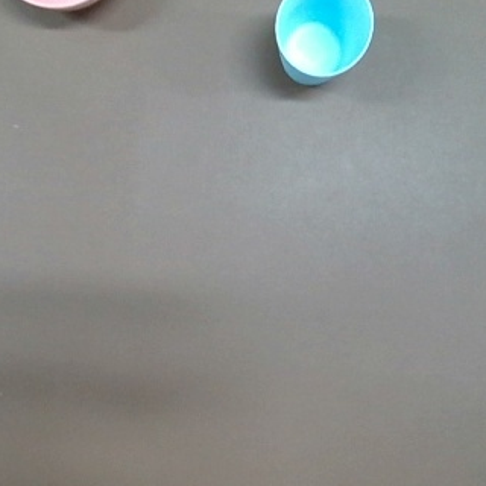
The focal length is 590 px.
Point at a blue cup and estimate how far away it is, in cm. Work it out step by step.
Pixel: (324, 23)
Edge pixels: (279, 48), (370, 2)
Apparent size = √((370 − 279)² + (48 − 2)²) = 102 px
Physical size ≈ 8.3 cm
Distance = focal length × physical size / apparent size = 590 × 8.3 / 102 = 48.0 cm
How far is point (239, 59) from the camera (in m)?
0.55
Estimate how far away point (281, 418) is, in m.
0.61
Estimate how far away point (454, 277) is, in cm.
56.6
